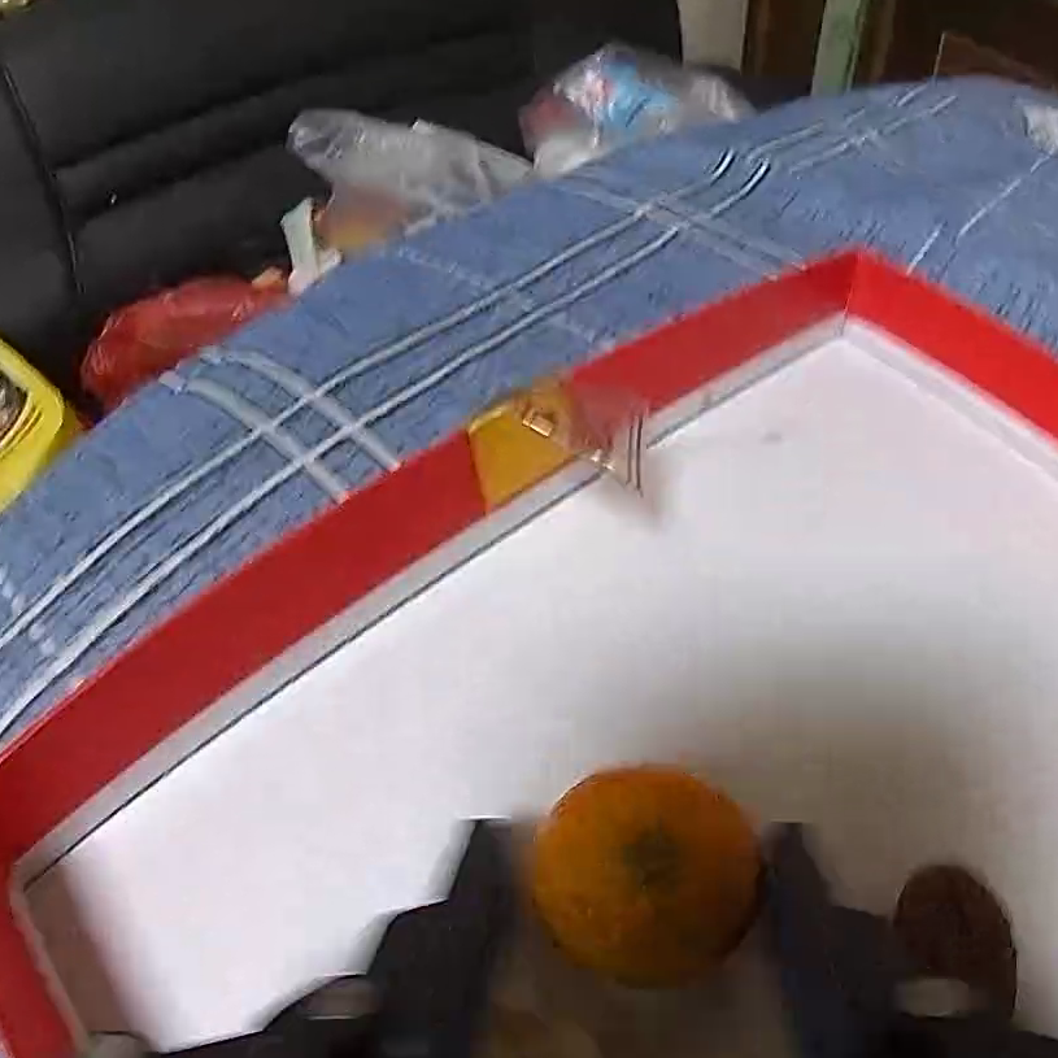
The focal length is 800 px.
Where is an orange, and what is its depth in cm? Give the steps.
Position in the image: (648, 861)
Edge pixels: (529, 876), (760, 876)
Size in pixels = 760 - 529 = 231 px
Real size: about 3.0 cm
Distance = focal length * real size / size in pixels = 800 * 3.0 / 231 = 10.4 cm
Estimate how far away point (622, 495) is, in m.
0.175
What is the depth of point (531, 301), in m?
0.215
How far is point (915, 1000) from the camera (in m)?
0.072
